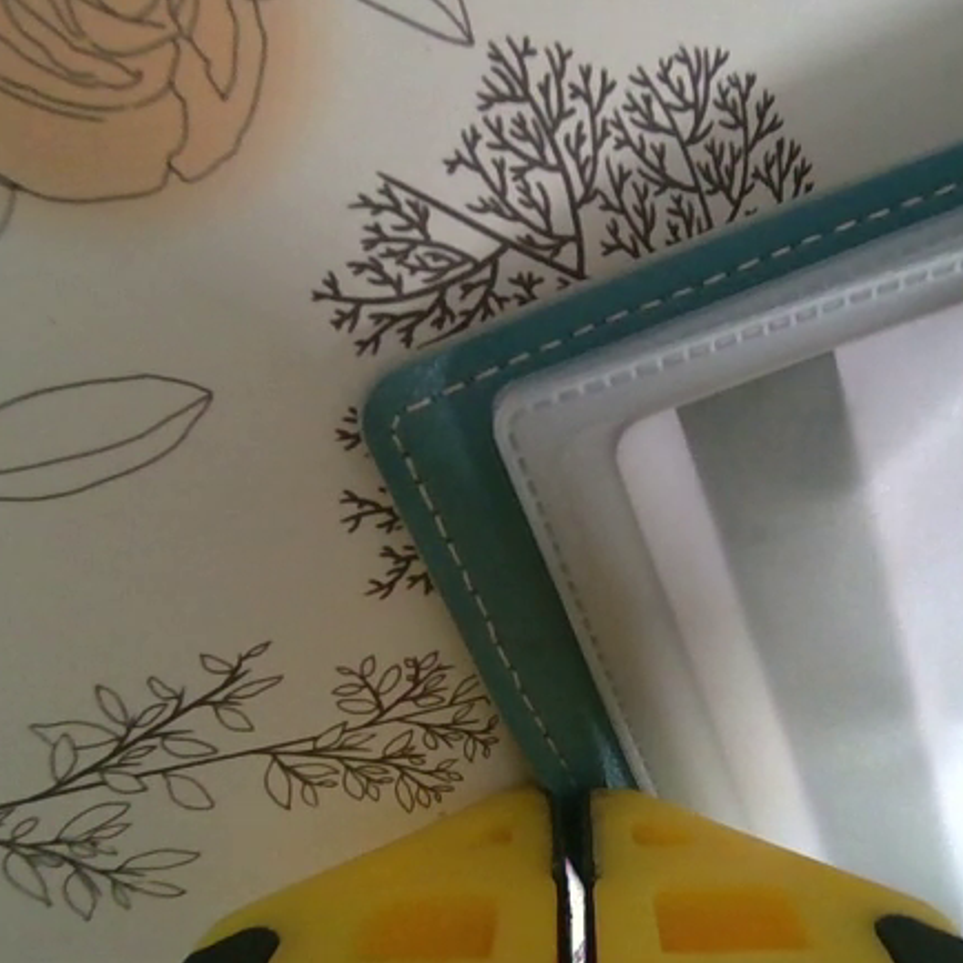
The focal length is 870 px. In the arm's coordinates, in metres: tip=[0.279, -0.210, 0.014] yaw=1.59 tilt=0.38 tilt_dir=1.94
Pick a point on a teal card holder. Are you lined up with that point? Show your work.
Teal card holder: at (478, 533)
Going straight down, the gripper lands at: (571, 819)
Offset right in the image ≈ -0.009 m
Offset up in the image ≈ 0.035 m
Image right, in the arm's axes = (cos(yaw), sin(yaw)) = (cos(1.59), sin(1.59)) = (-0.019, 1.000)
Image up, in the arm's axes = (-sin(yaw), cos(yaw)) = (-1.000, -0.019)
Move = offset right × image right + offset up × image up = -0.009 × (-0.019, 1.000) + 0.035 × (-1.000, -0.019) = (-0.035, -0.010) m
Target = tip + move = (0.279, -0.210) + (-0.035, -0.010) = (0.244, -0.220) m
Length of the move = √((-0.035)² + (-0.010)²) = 0.036 m
Lined up (within 0.02 m)? 0.036 ≥ 0.02, so no
